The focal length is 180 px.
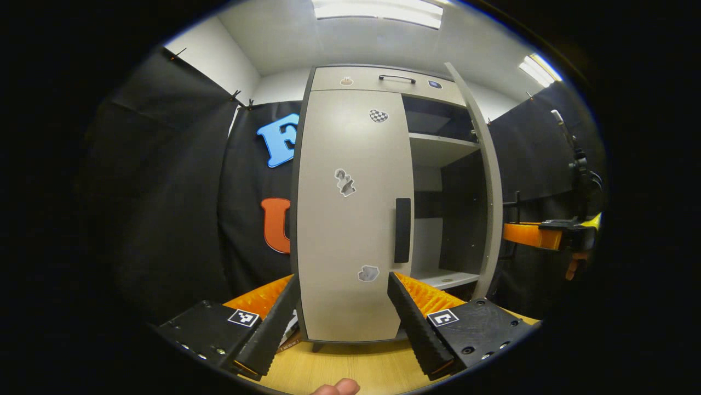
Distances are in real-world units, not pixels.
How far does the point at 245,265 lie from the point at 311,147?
70.1 cm

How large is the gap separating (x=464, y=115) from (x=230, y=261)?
1.155m

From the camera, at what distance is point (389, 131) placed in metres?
0.368

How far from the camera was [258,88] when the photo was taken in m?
1.346

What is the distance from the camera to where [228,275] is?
0.622 meters

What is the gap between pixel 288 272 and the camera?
2.341ft

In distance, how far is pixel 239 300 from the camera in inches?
3.16

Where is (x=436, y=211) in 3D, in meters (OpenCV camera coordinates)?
(0.350, 0.054, 0.644)

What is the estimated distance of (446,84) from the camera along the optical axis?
397mm

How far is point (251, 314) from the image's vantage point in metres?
0.064

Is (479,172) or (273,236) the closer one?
(479,172)

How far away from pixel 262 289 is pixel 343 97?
1.524ft

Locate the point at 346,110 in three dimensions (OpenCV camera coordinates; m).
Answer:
(-0.006, -0.243, 0.371)

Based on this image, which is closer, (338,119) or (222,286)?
(338,119)

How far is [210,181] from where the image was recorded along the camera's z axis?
618mm

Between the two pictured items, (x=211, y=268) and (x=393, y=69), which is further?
(x=211, y=268)

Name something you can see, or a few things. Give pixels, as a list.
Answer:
- wooden desk (350, 367)

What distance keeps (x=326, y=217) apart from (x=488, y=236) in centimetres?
43.2
